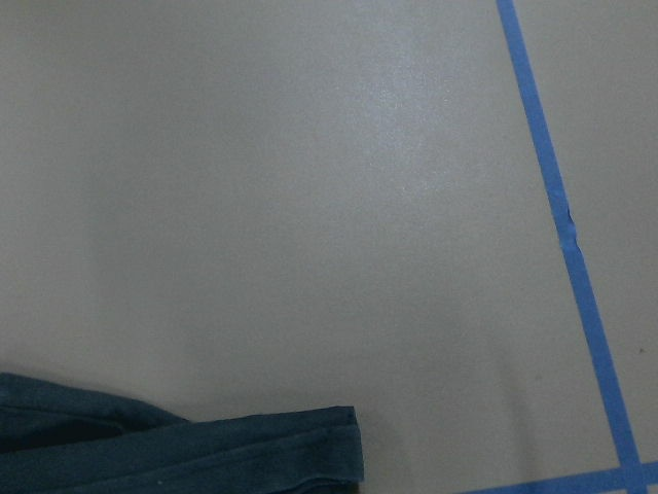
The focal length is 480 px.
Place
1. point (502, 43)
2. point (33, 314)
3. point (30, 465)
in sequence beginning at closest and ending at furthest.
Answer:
point (30, 465) < point (33, 314) < point (502, 43)

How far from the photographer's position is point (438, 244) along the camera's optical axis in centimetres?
26.3

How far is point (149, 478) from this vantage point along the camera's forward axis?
9.15 inches

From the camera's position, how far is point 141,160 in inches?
11.17

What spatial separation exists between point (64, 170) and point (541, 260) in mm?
280

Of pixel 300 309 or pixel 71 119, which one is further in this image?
pixel 71 119

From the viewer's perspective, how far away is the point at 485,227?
0.864 feet

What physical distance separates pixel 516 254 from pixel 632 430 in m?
0.103

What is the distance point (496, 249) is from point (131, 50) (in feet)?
0.833

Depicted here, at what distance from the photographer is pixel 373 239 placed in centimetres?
26.6

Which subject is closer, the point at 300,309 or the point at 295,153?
the point at 300,309

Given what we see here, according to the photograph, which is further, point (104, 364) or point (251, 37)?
point (251, 37)

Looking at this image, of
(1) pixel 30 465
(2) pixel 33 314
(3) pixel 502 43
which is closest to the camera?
(1) pixel 30 465

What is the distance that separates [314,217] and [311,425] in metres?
0.111

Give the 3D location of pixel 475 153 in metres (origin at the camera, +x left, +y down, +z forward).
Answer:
(-0.084, -0.053, 0.274)

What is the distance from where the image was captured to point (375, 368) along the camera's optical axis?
0.820 feet

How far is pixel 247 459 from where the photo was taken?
0.233m

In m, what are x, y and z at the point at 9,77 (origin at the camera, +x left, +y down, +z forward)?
(0.204, -0.107, 0.301)

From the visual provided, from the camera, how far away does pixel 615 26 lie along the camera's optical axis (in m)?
0.287

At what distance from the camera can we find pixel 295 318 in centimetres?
25.8

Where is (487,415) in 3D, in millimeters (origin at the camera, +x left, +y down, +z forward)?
(-80, 86, 242)

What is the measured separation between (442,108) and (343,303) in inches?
5.07

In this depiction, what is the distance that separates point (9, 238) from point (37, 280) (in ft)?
0.106
